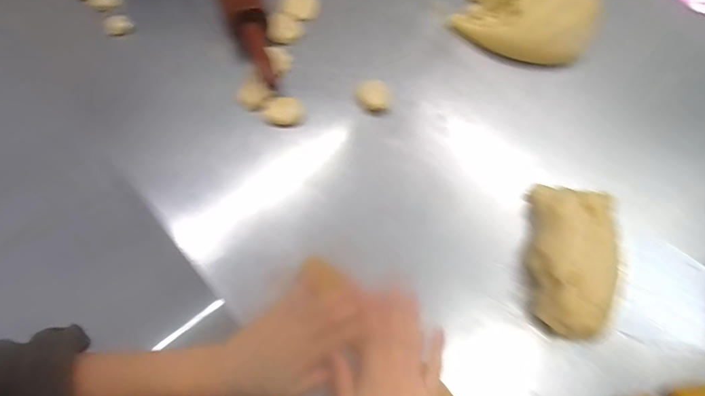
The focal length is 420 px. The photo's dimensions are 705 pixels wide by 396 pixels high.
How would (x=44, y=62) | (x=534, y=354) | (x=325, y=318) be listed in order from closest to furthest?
1. (x=325, y=318)
2. (x=534, y=354)
3. (x=44, y=62)

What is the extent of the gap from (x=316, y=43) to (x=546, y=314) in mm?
448

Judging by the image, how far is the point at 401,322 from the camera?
0.38 m

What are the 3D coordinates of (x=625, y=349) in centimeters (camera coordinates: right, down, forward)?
(28.0, 15.5, 41.9)

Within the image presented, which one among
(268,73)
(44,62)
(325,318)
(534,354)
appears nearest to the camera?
(325,318)

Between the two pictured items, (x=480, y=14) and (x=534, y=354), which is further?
(x=480, y=14)

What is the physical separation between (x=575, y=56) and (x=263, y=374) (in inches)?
23.37

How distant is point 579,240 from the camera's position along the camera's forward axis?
1.382ft

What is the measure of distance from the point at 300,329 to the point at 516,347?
0.24 meters

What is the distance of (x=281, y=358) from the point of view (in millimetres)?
375

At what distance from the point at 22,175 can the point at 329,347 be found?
1.43 m

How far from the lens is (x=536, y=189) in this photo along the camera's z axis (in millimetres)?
486

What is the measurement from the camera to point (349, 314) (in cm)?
39.1

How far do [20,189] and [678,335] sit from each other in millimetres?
1702

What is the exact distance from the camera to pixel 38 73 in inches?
55.00

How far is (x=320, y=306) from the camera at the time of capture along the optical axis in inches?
15.62

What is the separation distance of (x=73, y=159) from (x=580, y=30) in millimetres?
1511

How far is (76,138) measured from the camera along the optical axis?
54.88 inches

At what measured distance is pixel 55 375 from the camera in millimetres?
330

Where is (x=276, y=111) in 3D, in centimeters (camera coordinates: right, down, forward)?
(-9.5, -10.8, 52.4)

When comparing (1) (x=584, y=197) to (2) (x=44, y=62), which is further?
(2) (x=44, y=62)

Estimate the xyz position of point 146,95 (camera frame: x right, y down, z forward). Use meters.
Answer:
(-0.725, -0.360, 1.489)

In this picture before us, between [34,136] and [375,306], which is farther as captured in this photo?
[34,136]
